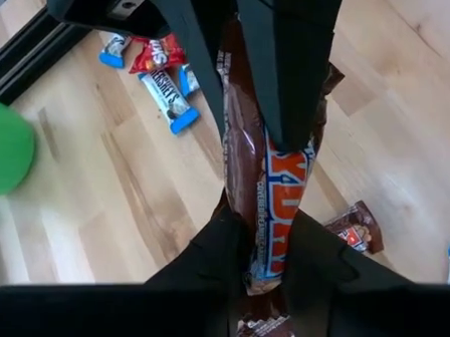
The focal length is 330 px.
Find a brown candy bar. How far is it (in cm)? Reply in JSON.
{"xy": [355, 226], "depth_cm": 25.1}
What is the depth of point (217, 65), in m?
0.096
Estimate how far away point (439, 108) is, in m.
0.261
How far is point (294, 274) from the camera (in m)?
0.083
